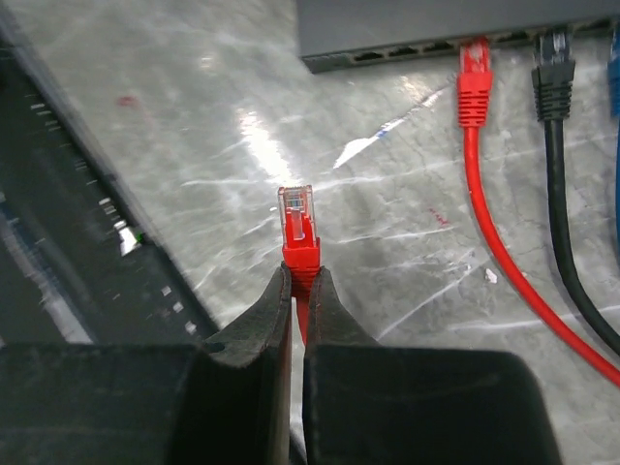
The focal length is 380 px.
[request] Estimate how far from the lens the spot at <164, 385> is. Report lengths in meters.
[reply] 0.032
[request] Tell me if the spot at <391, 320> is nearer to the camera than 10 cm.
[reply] No.
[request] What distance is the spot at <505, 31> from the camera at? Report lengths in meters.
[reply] 0.144
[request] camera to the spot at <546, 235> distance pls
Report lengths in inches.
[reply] 6.8
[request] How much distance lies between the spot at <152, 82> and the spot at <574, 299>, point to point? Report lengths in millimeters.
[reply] 231
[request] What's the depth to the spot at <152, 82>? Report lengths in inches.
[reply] 7.8
